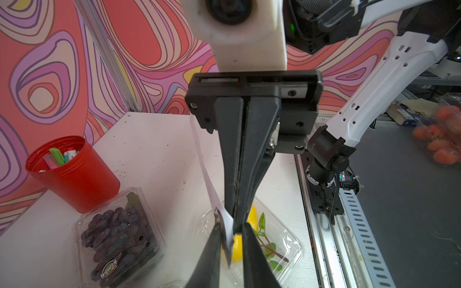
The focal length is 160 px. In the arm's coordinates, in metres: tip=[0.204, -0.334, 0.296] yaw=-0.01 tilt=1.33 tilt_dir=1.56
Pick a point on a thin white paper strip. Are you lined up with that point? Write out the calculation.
Thin white paper strip: pixel (225, 222)
Going straight down, the gripper lands at: (231, 232)
Offset right in the image: about -0.003 m
Offset up in the image: about 0.001 m
Image right, in the arm's axes = (cos(yaw), sin(yaw)) = (cos(-0.01), sin(-0.01)) = (1.000, -0.010)
Image up, in the arm's axes = (-sin(yaw), cos(yaw)) = (0.010, 1.000)
Move = offset right * image right + offset up * image up = -0.003 * (1.000, -0.010) + 0.001 * (0.010, 1.000) = (-0.003, 0.001) m
Goal = tip + move = (0.204, -0.334) + (-0.003, 0.001) = (0.201, -0.333) m
Distance to move = sqrt((-0.003)^2 + 0.001^2) = 0.003 m
Lined up (within 0.02 m)? 0.003 < 0.02, so yes
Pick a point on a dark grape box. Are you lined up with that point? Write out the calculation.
Dark grape box: pixel (149, 224)
Going straight down, the gripper lands at: (231, 232)
Offset right in the image: about -0.171 m
Offset up in the image: about 0.106 m
Image right, in the arm's axes = (cos(yaw), sin(yaw)) = (cos(-0.01), sin(-0.01)) = (1.000, -0.010)
Image up, in the arm's axes = (-sin(yaw), cos(yaw)) = (0.010, 1.000)
Move = offset right * image right + offset up * image up = -0.171 * (1.000, -0.010) + 0.106 * (0.010, 1.000) = (-0.170, 0.108) m
Goal = tip + move = (0.204, -0.334) + (-0.170, 0.108) = (0.034, -0.226) m
Distance to move = sqrt((-0.170)^2 + 0.108^2) = 0.201 m
Lined up (within 0.02 m)? 0.201 >= 0.02, so no
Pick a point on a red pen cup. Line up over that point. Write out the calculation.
Red pen cup: pixel (75, 179)
Going straight down, the gripper lands at: (231, 232)
Offset right in the image: about -0.341 m
Offset up in the image: about 0.176 m
Image right, in the arm's axes = (cos(yaw), sin(yaw)) = (cos(-0.01), sin(-0.01)) = (1.000, -0.010)
Image up, in the arm's axes = (-sin(yaw), cos(yaw)) = (0.010, 1.000)
Move = offset right * image right + offset up * image up = -0.341 * (1.000, -0.010) + 0.176 * (0.010, 1.000) = (-0.339, 0.179) m
Goal = tip + move = (0.204, -0.334) + (-0.339, 0.179) = (-0.135, -0.155) m
Distance to move = sqrt((-0.339)^2 + 0.179^2) = 0.383 m
Lined up before the move (within 0.02 m)? 0.383 >= 0.02, so no
